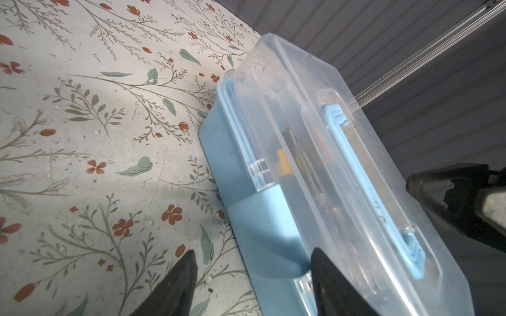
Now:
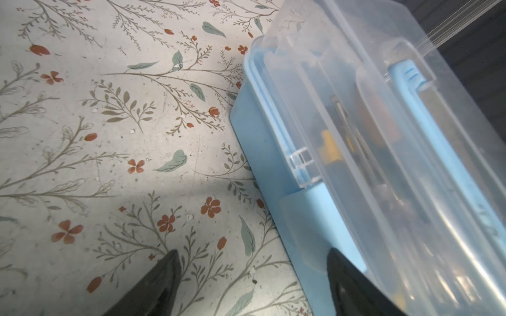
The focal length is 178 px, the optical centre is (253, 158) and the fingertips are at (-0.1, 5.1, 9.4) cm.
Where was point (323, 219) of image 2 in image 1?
[276, 216]
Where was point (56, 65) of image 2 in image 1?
[18, 57]
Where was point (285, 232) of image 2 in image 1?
[242, 241]
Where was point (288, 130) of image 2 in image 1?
[250, 145]
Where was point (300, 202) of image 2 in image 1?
[256, 203]
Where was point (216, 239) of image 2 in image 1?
[175, 246]
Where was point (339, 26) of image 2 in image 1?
[290, 74]
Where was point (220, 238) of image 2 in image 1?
[179, 246]
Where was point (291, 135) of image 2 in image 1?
[253, 149]
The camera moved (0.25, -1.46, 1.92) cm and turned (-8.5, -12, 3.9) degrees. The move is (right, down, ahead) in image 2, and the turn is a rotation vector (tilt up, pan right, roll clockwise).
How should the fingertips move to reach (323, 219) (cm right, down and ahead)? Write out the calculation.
In image 1: (276, 216)
Lens distortion: small
Without the rotation = (276, 216) rotated by (8.5, 12, -3.9) degrees = (317, 187)
Disparity in y = 187 − 219 = -32 px
Pixels from centre = 187 − 158 = 29 px
Depth = (focal length × move down − pixels from centre × move ahead) ÷ disparity = (178 × (-1.46) − 29 × 1.92) ÷ (-32) = (-259.88 − 55.68) ÷ (-32) = -315.56 ÷ (-32) = 9.9 cm
Right of the camera ≈ 3.9 cm
Down from the camera ≈ 3.2 cm
From the fingertips = (right, down, depth) − fingertips = (3.9, 3.2, 9.9) − (-0.1, 5.1, 9.4) = (4.0, -1.9, 0.5) cm
Between the fingers? maybe
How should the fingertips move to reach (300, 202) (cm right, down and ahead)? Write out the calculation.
In image 1: (256, 203)
Lens distortion: small
Without the rotation = (256, 203) rotated by (8.5, 12, -3.9) degrees = (296, 175)
Disparity in y = 175 − 202 = -27 px
Pixels from centre = 175 − 158 = 17 px
Depth = (focal length × move down − pixels from centre × move ahead) ÷ disparity = (178 × (-1.46) − 17 × 1.92) ÷ (-27) = (-259.88 − 32.64) ÷ (-27) = -292.52 ÷ (-27) = 10.8 cm
Right of the camera ≈ 2.9 cm
Down from the camera ≈ 2.5 cm
From the fingertips = (right, down, depth) − fingertips = (2.9, 2.5, 10.8) − (-0.1, 5.1, 9.4) = (3.0, -2.6, 1.4) cm
Between the fingers? no
